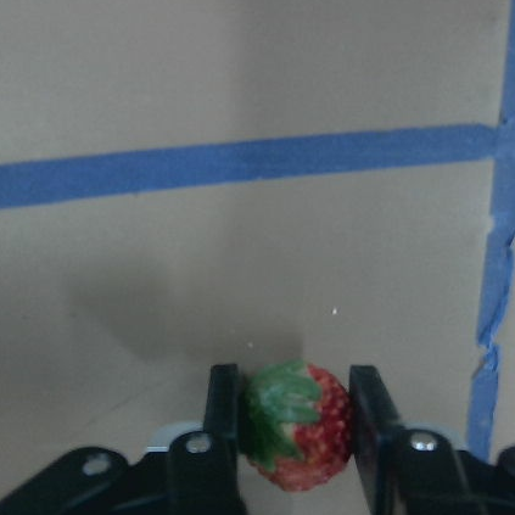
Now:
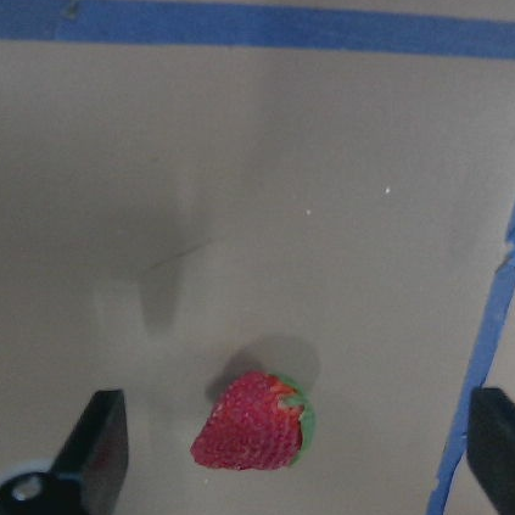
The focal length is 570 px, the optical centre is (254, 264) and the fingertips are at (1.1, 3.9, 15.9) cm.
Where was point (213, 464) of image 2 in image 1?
out of view
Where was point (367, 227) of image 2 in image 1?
[318, 351]
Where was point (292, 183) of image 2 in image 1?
[227, 318]
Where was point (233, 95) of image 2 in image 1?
[145, 241]
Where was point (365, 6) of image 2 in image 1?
[275, 133]
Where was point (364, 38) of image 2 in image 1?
[280, 165]
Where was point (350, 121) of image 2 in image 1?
[279, 248]
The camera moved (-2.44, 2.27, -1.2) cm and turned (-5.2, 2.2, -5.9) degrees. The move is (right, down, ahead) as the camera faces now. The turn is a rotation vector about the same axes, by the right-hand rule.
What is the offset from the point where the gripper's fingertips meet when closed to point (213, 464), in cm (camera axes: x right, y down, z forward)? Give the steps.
Same point in image 1: out of view, so can't triangulate
Estimated depth ≈ 17.1 cm
Right of the camera = (x - centre x) * depth / focal length = (213 - 254) * 17.1 / 570 = -1.2 cm
Down from the camera = (y - centre y) * depth / focal length = (464 - 264) * 17.1 / 570 = 6.0 cm
From the fingertips = (right, down, depth) - fingertips = (-1.2, 6.0, 17.1) - (1.1, 3.9, 15.9) = (-2.3, 2.1, 1.2) cm
Is that point where the fingertips would close? no
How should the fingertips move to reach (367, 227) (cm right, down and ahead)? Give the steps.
Same point in image 1: (318, 351)
Lens distortion: small
Corrected for the turn = (318, 351) rotated by (5.2, -2.2, 5.9) degrees = (289, 303)
Shift in x = 289 - 367 = -78 px
Pixels from centre = 289 - 254 = 35 px
Depth = (focal length * move right - pixels from centre * move ahead) / shift = (570 * (-2.44) - 35 * (-1.2)) / (-78) = (-1390.8 - (-42)) / (-78) = -1348.8 / (-78) = 17.3 cm
Right of the camera = (x - centre x) * depth / focal length = (367 - 254) * 17.3 / 570 = 3.4 cm
Down from the camera = (y - centre y) * depth / focal length = (227 - 264) * 17.3 / 570 = -1.1 cm
From the fingertips = (right, down, depth) - fingertips = (3.4, -1.1, 17.3) - (1.1, 3.9, 15.9) = (2.3, -5.0, 1.4) cm
Is that point where the fingertips would close? no
